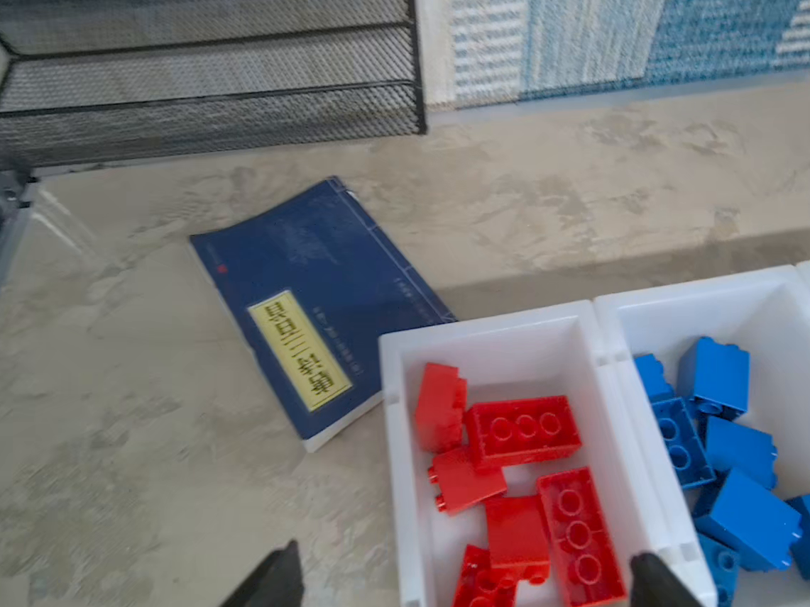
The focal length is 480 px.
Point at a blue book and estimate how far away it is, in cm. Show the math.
Pixel: (316, 308)
Edge pixels: (248, 346), (403, 256)
Apparent size = sqrt((403 - 248)^2 + (346 - 256)^2) = 179 px
True size: about 12.3 cm
Distance = focal length * true size / apparent size = 480 * 12.3 / 179 = 33.0 cm
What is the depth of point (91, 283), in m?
0.373
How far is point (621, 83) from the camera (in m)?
0.476
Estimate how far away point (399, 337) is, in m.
0.257
